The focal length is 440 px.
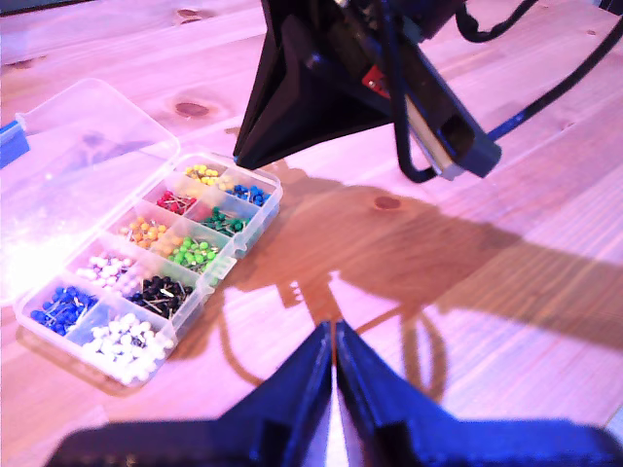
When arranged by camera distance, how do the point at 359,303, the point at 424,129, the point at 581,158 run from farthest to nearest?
1. the point at 581,158
2. the point at 359,303
3. the point at 424,129

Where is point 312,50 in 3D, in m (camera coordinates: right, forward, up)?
(-0.002, 0.147, 0.063)

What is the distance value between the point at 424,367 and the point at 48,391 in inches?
6.22

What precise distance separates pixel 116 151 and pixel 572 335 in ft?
0.902

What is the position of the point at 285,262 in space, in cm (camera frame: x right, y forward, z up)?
(-1.7, 23.0, -1.2)

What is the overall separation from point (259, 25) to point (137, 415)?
0.344 meters

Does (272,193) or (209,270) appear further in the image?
(272,193)

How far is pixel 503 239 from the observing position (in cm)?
25.4

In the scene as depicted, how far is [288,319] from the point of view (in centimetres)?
20.8

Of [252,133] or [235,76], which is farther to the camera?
[235,76]

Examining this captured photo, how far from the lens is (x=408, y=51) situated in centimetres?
14.8

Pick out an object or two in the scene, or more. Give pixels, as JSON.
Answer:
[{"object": "clear organiser box", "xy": [59, 146]}]

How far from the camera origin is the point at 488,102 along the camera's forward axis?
348 millimetres

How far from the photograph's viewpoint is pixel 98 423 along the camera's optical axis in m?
0.172

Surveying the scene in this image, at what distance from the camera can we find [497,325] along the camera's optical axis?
0.216 m

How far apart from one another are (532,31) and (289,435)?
491 mm

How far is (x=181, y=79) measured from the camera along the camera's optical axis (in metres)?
0.331

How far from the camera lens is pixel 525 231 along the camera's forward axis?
0.852 feet
